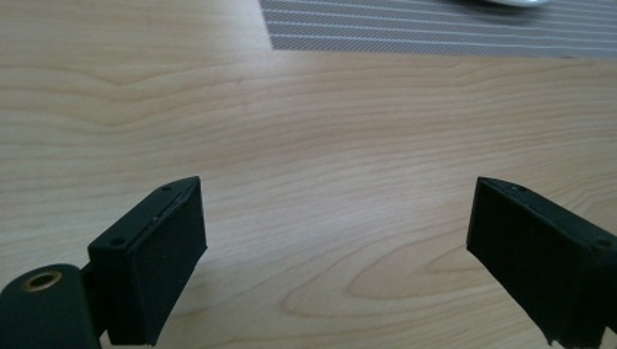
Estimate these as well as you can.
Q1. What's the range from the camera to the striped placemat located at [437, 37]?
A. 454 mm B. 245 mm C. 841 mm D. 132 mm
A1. B

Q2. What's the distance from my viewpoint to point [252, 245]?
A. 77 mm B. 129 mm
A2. B

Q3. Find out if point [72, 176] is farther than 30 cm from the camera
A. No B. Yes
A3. A

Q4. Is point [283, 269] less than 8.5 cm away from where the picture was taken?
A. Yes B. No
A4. B

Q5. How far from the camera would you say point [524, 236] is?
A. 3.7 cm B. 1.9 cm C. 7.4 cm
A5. C

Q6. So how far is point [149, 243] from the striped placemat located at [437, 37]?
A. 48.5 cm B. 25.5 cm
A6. B

